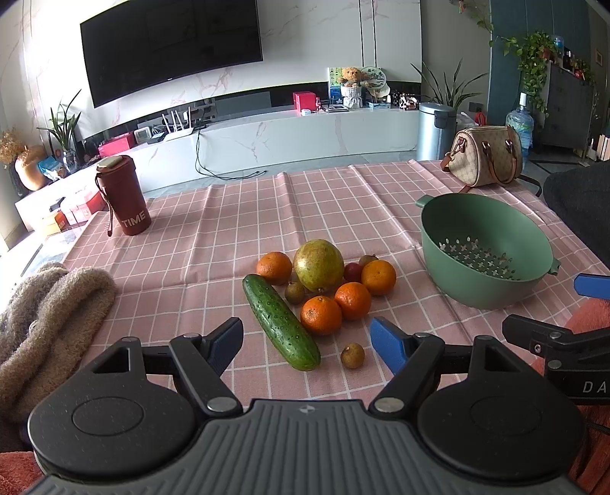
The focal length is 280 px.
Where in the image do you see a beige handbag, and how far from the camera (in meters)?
(482, 156), 0.507 meters

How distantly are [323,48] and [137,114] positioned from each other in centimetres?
135.3

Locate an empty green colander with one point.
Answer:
(484, 254)

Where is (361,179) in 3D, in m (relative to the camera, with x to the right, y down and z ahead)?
(0.120, -0.162, 0.598)

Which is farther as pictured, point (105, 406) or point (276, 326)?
point (276, 326)

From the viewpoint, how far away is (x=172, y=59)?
130.6 cm

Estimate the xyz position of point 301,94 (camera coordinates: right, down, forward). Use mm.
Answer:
(-31, -1051, 1664)

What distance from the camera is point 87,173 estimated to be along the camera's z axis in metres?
1.465

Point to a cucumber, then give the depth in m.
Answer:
(281, 323), 0.284 m

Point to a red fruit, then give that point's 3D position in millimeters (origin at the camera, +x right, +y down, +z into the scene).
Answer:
(353, 271), at (58, 22, 352)

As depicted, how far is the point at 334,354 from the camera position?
289 mm

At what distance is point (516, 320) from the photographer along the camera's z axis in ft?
0.431

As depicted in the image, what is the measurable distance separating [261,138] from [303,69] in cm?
58.6

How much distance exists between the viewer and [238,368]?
283 mm

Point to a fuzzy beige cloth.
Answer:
[50, 305]

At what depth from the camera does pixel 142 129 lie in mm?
1605

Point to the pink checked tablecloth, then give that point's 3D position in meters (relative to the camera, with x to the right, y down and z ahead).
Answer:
(214, 244), at (-0.154, -0.017, 0.459)

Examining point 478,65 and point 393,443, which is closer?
point 393,443

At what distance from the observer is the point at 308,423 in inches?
2.14

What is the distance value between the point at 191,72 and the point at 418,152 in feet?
5.048

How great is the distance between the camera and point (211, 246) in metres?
0.454

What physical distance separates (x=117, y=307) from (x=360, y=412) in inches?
16.73
